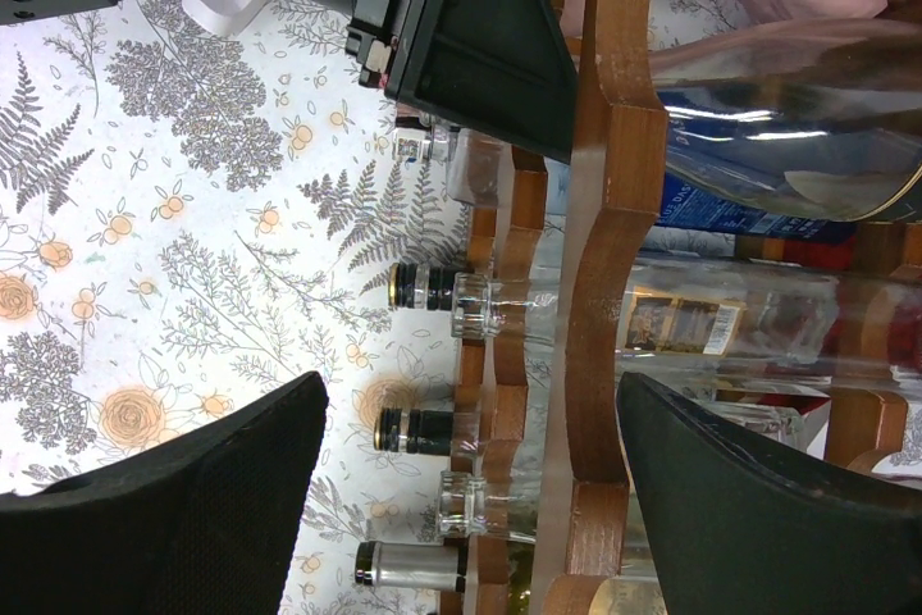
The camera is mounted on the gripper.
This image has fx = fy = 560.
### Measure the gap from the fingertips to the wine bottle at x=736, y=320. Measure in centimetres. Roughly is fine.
~17 centimetres.

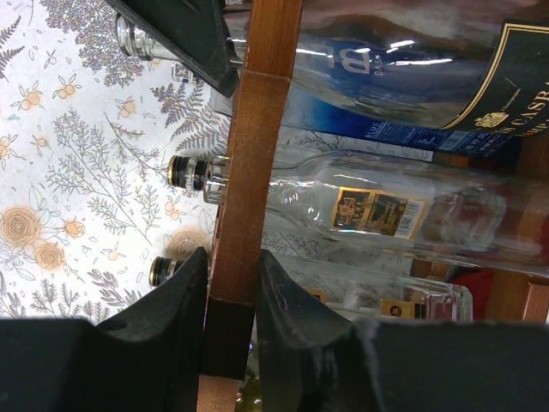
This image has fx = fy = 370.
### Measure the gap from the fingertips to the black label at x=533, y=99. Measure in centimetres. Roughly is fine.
~18 centimetres.

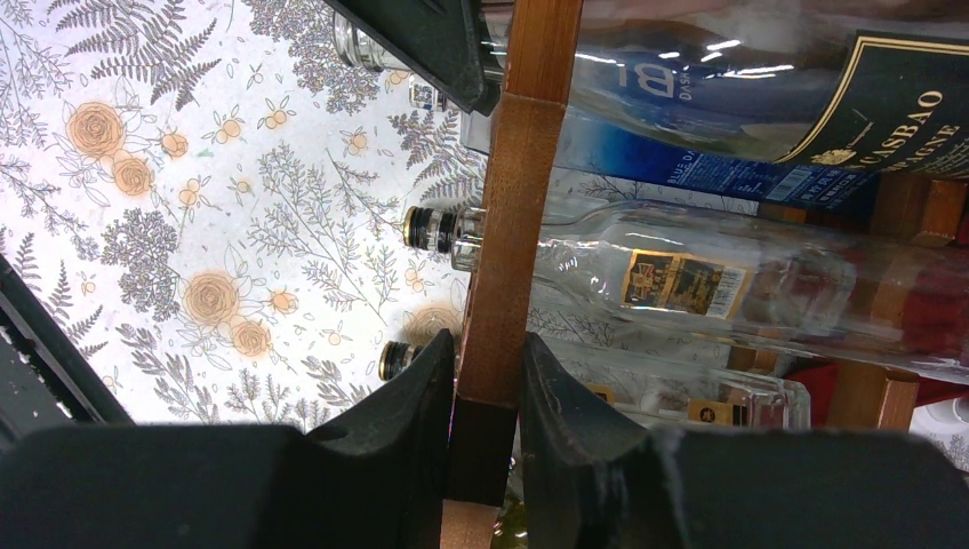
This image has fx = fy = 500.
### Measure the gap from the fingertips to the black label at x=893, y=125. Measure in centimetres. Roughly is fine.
~17 centimetres.

